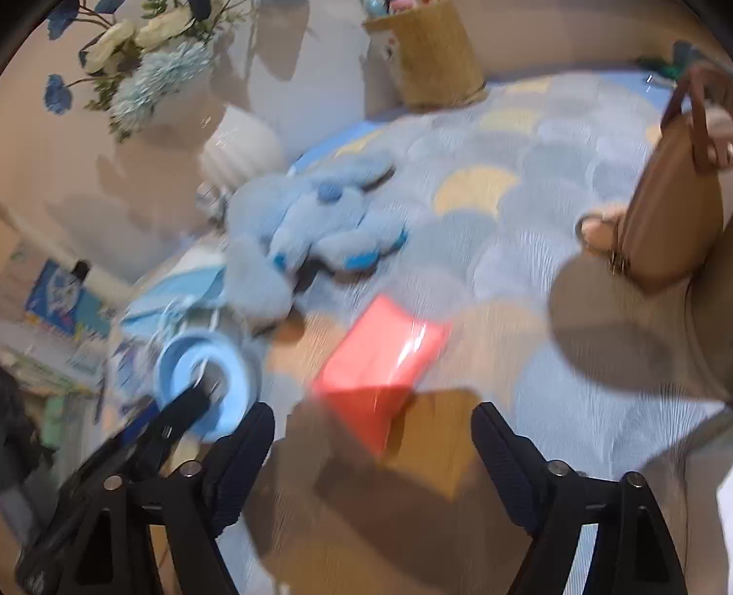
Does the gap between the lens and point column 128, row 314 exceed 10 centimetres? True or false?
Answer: true
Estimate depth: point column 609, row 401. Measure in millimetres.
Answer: I'd estimate 85 millimetres.
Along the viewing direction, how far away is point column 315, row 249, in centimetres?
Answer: Somewhere near 16.8 centimetres.
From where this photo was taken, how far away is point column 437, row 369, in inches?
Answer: That's 5.1 inches.
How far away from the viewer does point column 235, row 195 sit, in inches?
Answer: Its depth is about 7.8 inches.
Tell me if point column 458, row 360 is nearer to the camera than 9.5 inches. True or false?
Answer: true
